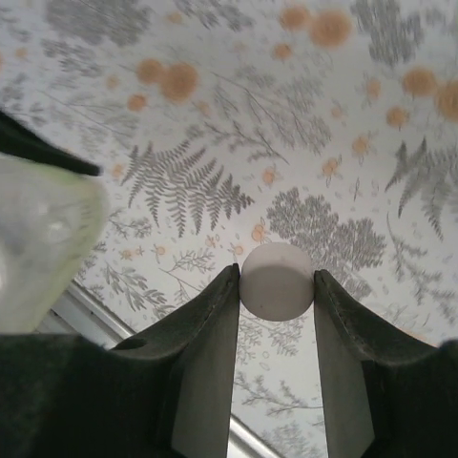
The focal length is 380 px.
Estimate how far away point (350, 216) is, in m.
0.361
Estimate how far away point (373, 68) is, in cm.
36.8
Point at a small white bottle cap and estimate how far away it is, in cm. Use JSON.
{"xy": [277, 280], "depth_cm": 14.7}
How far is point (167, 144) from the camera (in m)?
0.414
